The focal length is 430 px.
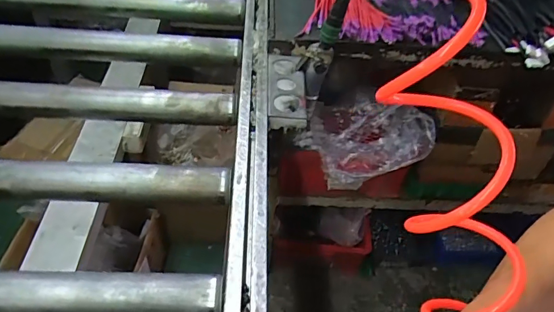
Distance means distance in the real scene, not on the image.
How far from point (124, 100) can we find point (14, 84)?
14.9cm

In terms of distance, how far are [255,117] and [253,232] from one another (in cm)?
18.1

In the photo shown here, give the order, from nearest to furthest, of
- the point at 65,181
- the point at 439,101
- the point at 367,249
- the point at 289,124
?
the point at 439,101, the point at 65,181, the point at 289,124, the point at 367,249

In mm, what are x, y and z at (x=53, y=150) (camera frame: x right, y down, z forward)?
(-562, -14, 1084)

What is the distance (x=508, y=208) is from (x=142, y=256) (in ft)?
2.96

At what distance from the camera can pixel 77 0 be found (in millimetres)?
835

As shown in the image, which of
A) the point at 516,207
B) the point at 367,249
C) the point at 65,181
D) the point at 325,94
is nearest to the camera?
the point at 65,181

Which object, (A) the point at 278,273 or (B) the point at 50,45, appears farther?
(A) the point at 278,273

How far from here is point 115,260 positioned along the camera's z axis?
1.00 m

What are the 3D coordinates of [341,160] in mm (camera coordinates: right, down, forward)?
(128, 8, 851)

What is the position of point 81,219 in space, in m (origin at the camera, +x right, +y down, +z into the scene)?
(-0.325, 0.106, 0.716)

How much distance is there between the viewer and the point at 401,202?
3.428ft

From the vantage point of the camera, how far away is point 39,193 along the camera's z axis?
0.51 m

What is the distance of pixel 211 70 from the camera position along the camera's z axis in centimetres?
77.4

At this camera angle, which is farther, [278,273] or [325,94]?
[278,273]

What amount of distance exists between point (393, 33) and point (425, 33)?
5.5 cm

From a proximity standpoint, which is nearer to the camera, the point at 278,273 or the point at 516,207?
the point at 516,207

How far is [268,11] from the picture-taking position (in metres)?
0.77

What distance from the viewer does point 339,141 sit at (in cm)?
80.5

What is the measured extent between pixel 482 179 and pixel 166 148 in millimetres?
811

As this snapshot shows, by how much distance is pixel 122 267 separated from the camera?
3.320 ft

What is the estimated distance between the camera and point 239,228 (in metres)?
0.46

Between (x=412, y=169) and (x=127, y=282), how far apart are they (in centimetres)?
65.2
